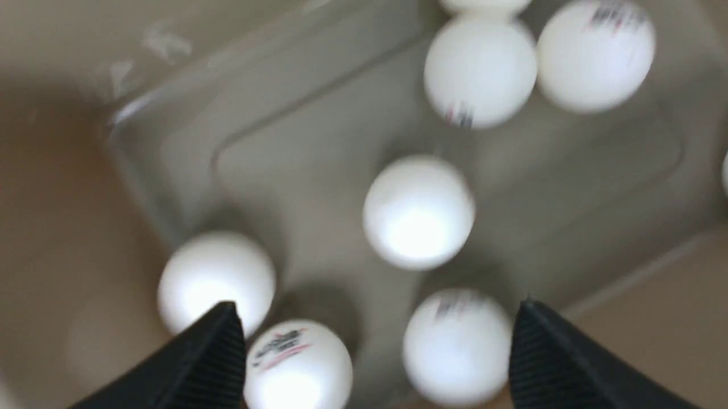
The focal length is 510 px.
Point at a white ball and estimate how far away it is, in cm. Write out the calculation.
Position in the image: (598, 41)
Edges: (538, 56), (654, 56)
Span in the image = 654 − 538 = 116 px
Physical span ≈ 3.9 cm
Depth = focal length × physical span ÷ span in the image = 510 × 3.9 ÷ 116 = 17.1 cm
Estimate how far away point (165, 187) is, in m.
0.208
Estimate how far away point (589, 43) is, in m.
0.173
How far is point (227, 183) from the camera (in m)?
0.208
